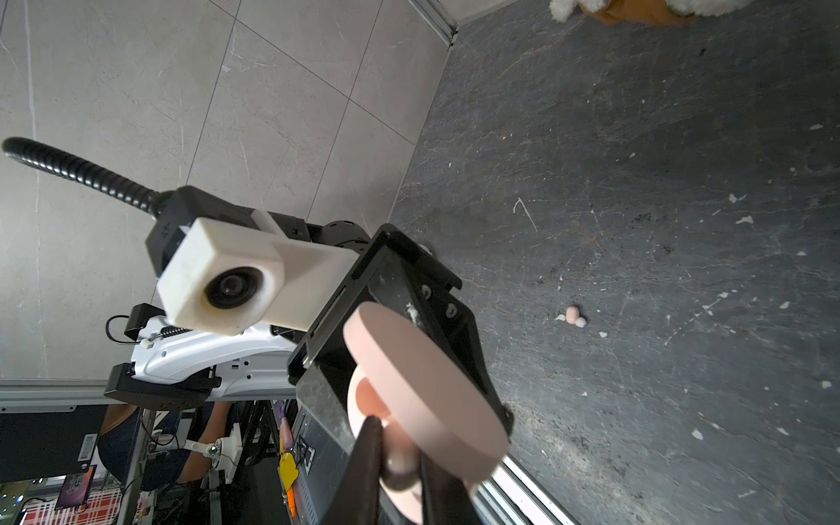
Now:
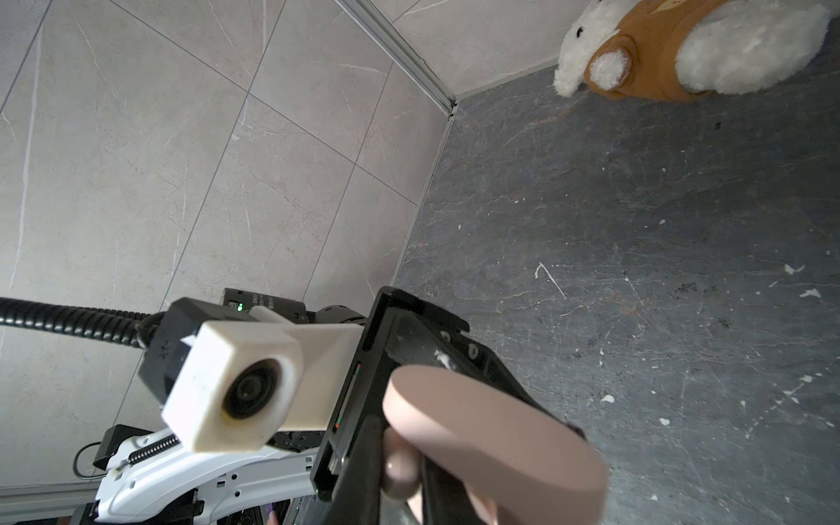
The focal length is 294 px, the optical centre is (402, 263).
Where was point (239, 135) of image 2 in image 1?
[229, 66]
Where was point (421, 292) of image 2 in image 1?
[412, 229]
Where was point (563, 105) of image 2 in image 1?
[559, 31]
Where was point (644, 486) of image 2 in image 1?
[578, 385]
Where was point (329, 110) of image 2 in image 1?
[320, 38]
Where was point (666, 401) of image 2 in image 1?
[607, 317]
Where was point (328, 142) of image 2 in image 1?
[320, 75]
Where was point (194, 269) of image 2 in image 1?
hidden
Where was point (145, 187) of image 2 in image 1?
[143, 120]
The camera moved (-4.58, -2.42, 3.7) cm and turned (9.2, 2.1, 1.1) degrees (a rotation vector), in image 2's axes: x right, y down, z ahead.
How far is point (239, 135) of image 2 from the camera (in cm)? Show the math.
Same point in image 1: (229, 66)
Lens distortion: small, but non-square pixels can throw off triangulation
Estimated depth ≈ 57.5 cm
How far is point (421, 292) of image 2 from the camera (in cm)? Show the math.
Same point in image 1: (412, 229)
Lens distortion: small
With the camera's turn undone = (412, 229) rotated by (-9.2, -2.1, -1.1) degrees = (401, 276)
Disparity in x = 401 − 421 = -20 px
Pixels from centre = 401 − 402 = -1 px
Depth = (focal length × move right − pixels from centre × move ahead) / disparity = (294 × (-4.58) − (-1) × 3.7) / (-20) = (-1346.52 − (-3.7)) / (-20) = -1342.82 / (-20) = 67.1 cm
